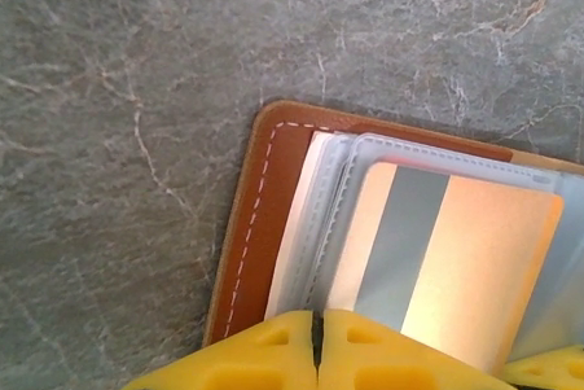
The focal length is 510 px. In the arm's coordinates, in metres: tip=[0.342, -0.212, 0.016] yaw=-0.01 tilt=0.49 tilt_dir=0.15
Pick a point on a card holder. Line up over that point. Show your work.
Card holder: at (246, 226)
Spot straight below the gripper: (297, 312)
Gap right in the picture ≈ -0.009 m
Gap up in the picture ≈ 0.024 m
Picture right, in the arm's axes = (cos(yaw), sin(yaw)) = (cos(-0.01), sin(-0.01)) = (1.000, -0.010)
Picture up, in the arm's axes = (-sin(yaw), cos(yaw)) = (0.010, 1.000)
Move = gap right × picture right + gap up × picture up = -0.009 × (1.000, -0.010) + 0.024 × (0.010, 1.000) = (-0.009, 0.024) m
Goal = tip + move = (0.342, -0.212) + (-0.009, 0.024) = (0.333, -0.188) m
Distance to move = √((-0.009)² + 0.024²) = 0.026 m
Lined up already (within 0.02 m)? 0.026 ≥ 0.02, so no
